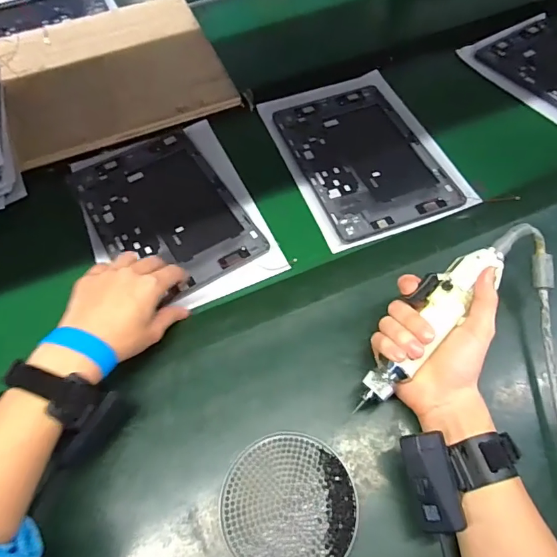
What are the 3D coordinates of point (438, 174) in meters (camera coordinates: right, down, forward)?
(0.207, -0.134, 0.562)

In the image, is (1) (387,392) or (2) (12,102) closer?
(1) (387,392)

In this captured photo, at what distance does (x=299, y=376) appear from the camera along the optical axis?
1.416ft

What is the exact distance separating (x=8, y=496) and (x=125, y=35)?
2.309 feet

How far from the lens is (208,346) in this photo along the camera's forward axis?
44.1cm

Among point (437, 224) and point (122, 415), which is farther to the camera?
point (437, 224)

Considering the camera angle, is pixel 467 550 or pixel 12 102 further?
pixel 12 102

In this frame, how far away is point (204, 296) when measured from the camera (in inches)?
19.06

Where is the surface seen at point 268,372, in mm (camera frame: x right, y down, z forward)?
(-9, 91, 430)

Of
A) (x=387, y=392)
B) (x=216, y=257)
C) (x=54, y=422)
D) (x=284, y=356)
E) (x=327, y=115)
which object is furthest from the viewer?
(x=327, y=115)

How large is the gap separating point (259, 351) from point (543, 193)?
0.385 m

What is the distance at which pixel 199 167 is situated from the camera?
0.589 metres

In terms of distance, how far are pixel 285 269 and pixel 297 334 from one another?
9.2 cm

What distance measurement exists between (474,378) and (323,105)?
1.447 ft

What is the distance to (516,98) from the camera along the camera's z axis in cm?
63.5

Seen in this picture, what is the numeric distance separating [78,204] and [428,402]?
0.474 m

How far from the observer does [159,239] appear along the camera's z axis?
1.754 feet

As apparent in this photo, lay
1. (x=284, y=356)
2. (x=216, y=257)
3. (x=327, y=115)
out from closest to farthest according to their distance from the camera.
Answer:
(x=284, y=356)
(x=216, y=257)
(x=327, y=115)

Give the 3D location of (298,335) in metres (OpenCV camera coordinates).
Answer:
(0.020, 0.057, 0.443)

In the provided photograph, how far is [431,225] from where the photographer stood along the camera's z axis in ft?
1.707

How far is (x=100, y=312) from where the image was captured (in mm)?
378

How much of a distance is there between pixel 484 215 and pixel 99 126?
1.862 feet

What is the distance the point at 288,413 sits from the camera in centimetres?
42.2
